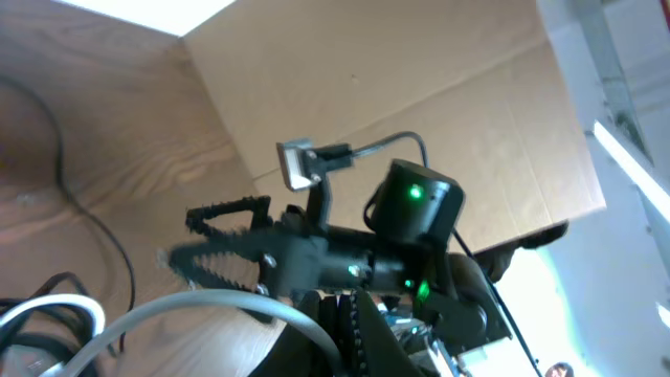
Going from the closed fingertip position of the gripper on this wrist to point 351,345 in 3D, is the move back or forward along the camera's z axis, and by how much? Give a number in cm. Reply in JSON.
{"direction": "back", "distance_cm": 2.4}

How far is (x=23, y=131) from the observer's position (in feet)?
1.40

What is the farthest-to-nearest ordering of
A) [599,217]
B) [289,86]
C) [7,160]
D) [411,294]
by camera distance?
[599,217] → [289,86] → [7,160] → [411,294]

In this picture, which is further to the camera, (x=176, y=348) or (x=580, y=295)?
(x=580, y=295)

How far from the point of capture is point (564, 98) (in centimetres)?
73.4

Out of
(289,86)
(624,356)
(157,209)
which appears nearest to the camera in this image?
(157,209)

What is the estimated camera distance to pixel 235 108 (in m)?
0.88

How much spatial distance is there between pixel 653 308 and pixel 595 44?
2611mm

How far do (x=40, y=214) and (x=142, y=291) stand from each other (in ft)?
0.54

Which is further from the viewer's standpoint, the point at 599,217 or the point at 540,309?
the point at 540,309

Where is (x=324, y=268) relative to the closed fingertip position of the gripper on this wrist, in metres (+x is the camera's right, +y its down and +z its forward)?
(-0.010, 0.031, 0.181)

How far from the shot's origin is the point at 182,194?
653mm

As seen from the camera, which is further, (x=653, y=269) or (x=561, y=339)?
(x=561, y=339)

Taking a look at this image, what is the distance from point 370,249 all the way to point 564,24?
3325 mm

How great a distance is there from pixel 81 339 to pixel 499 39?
0.89m

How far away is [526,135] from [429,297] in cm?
64.2

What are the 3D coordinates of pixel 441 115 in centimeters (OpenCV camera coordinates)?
(24.2, -17.1, 79.4)

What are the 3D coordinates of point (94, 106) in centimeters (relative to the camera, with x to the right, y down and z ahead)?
(-39.0, -13.3, 54.1)

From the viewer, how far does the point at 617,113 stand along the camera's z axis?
2775mm

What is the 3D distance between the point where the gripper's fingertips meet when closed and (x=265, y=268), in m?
0.15

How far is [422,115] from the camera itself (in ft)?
2.63

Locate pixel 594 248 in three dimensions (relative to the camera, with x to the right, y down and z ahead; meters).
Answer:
(2.483, 0.580, 3.258)

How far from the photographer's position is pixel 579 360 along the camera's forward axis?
3.54 meters

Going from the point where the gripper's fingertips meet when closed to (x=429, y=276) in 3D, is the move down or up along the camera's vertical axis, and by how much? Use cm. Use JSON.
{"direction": "down", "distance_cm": 4.2}

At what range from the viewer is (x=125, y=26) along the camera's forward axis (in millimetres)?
684

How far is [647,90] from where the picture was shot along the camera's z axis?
257.0 centimetres

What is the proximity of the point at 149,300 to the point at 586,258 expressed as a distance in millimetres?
3927
